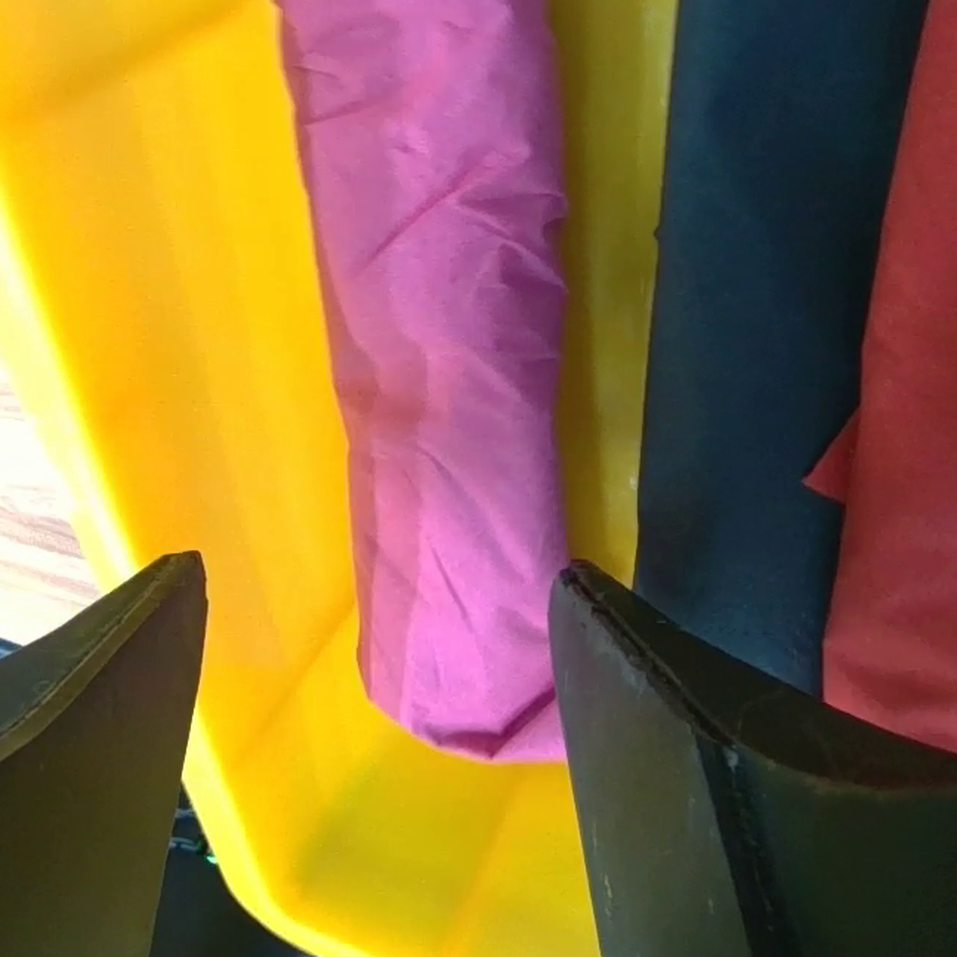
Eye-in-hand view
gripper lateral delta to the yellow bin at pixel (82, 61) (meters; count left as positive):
+0.035
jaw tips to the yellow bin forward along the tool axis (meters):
0.030
